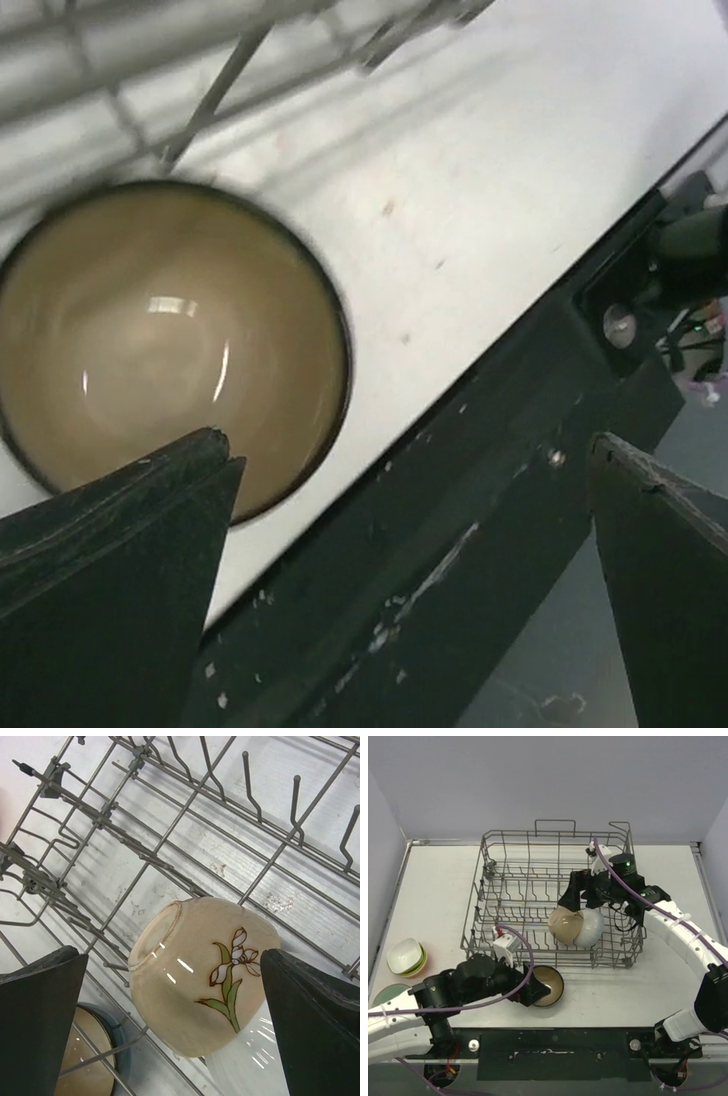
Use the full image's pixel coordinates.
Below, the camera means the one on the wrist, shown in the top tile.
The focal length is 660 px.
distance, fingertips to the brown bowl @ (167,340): 159 mm.
